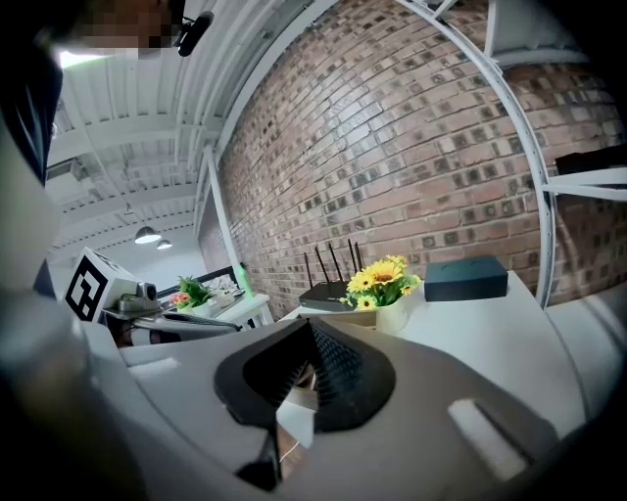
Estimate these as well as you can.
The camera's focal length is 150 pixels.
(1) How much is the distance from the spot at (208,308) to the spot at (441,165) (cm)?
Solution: My estimate is 123.2 centimetres.
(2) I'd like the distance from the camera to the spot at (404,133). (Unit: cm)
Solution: The camera is 39.4 centimetres from the spot at (404,133).
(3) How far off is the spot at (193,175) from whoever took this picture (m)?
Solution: About 2.225 metres from the camera.
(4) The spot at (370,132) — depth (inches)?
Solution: About 18.5 inches.
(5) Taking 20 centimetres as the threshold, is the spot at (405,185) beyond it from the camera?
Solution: yes
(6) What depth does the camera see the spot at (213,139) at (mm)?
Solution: Approximately 1488 millimetres.
